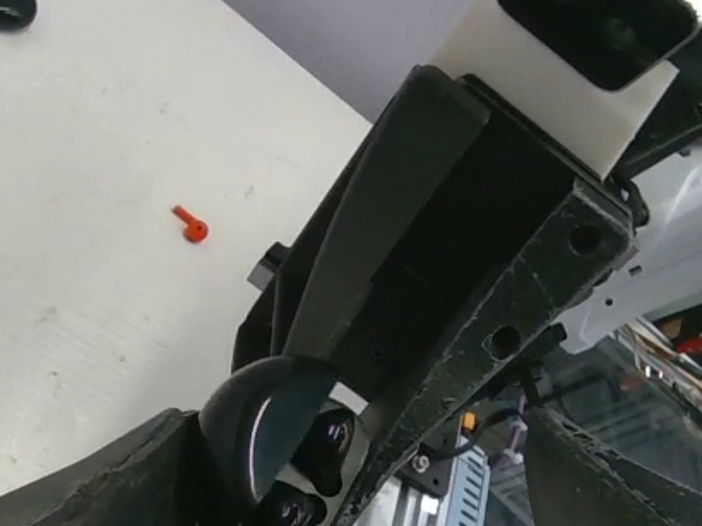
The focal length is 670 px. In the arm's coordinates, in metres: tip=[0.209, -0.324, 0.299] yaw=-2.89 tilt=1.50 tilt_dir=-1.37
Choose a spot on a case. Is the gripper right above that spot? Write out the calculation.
Case: pixel (262, 504)
Spot straight below the gripper: (341, 436)
Gap right in the picture ≈ -0.019 m
Gap up in the picture ≈ -0.022 m
Picture right, in the arm's axes = (cos(yaw), sin(yaw)) = (cos(-2.89), sin(-2.89)) = (-0.969, -0.249)
Picture up, in the arm's axes = (-sin(yaw), cos(yaw)) = (0.249, -0.969)
Move = gap right × picture right + gap up × picture up = -0.019 × (-0.969, -0.249) + (-0.022) × (0.249, -0.969) = (0.013, 0.026) m
Target = tip + move = (0.209, -0.324) + (0.013, 0.026) = (0.222, -0.298) m
Length of the move = √(0.013² + 0.026²) = 0.029 m
Lined up (within 0.02 m)? 0.029 ≥ 0.02, so no
